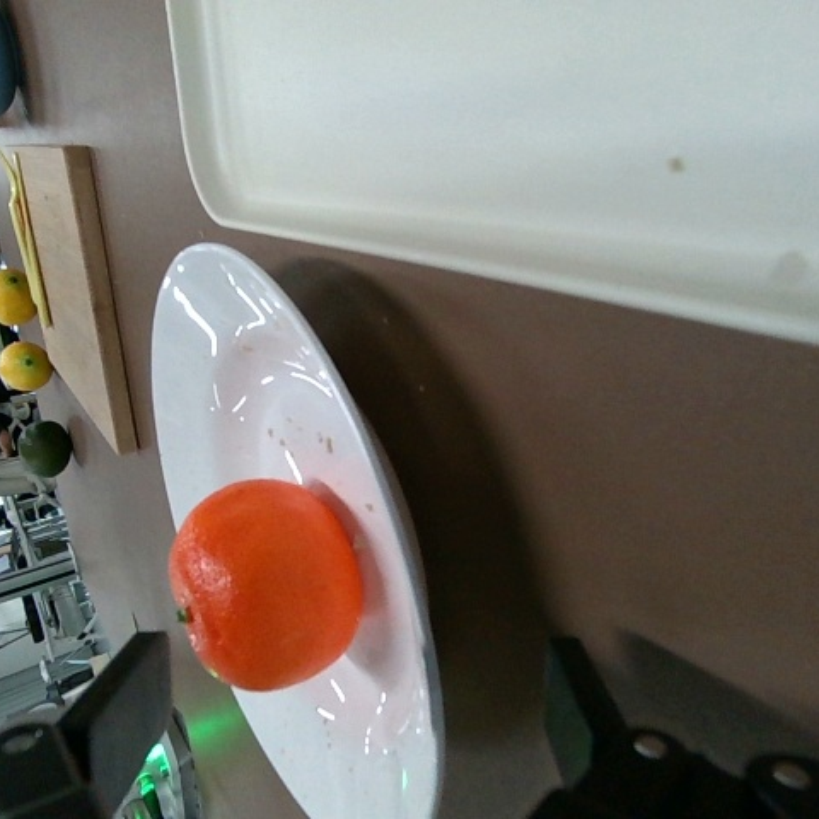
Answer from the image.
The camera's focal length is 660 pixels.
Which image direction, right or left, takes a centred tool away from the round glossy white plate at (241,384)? Right
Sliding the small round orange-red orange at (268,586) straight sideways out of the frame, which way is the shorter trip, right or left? Left
